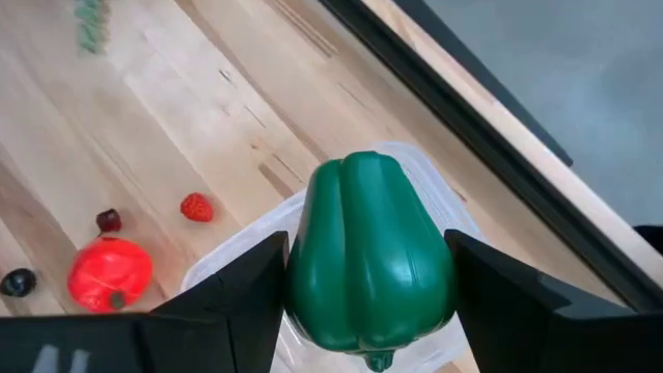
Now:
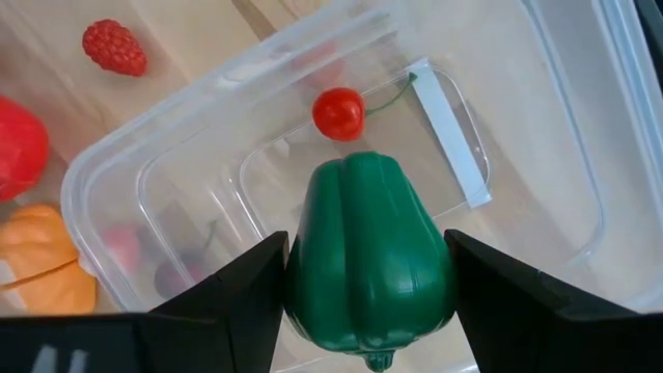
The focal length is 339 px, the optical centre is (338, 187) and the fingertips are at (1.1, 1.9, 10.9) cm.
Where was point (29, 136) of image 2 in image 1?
[140, 264]
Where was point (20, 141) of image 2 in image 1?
[135, 267]
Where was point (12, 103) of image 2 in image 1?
[133, 244]
